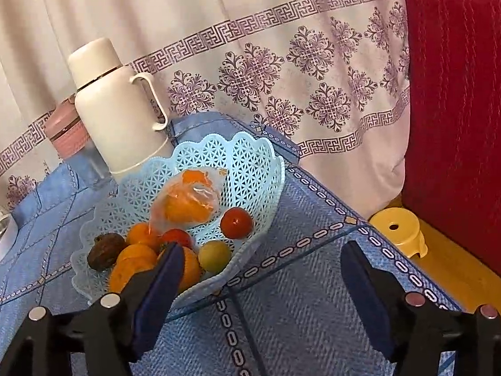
width across the red fruit at pixel (237, 223) (inches) = 1
nearer to lens (the white flask / the green fruit at pixel (214, 257)) = green fruit
the red fruit at pixel (237, 223) distance to camera (inches) = 9
viewer distance to the blue lattice basket (inches) = 11
